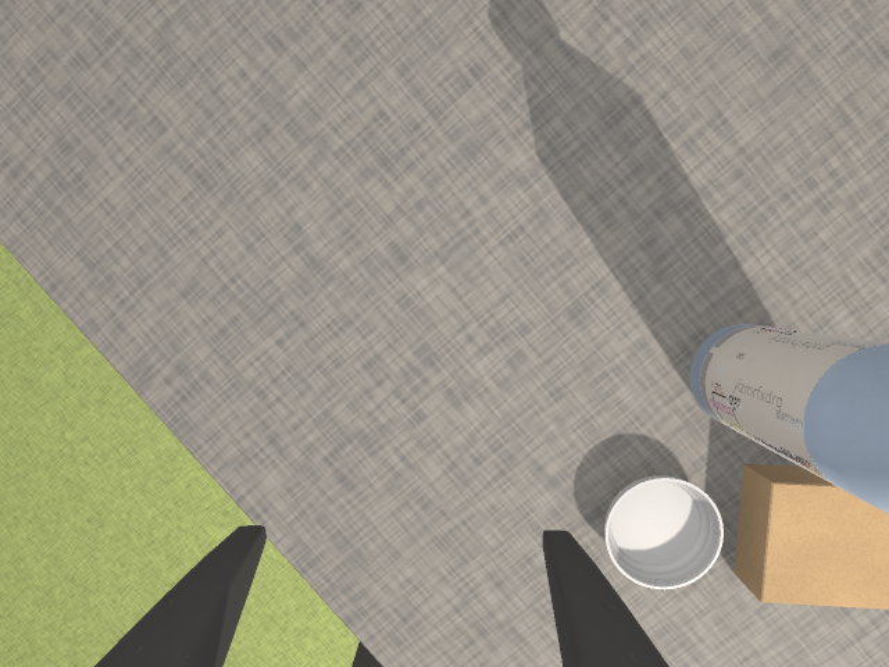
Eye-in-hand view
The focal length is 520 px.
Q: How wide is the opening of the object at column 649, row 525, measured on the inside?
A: 7.0 cm
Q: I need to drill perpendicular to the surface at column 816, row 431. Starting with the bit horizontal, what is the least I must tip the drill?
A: 0 degrees
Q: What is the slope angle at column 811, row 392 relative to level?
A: 89 degrees
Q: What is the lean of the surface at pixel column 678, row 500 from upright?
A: 90 degrees
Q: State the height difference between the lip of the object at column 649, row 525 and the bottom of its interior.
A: 1.6 cm
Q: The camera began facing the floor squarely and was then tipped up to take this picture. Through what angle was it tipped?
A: 6 degrees
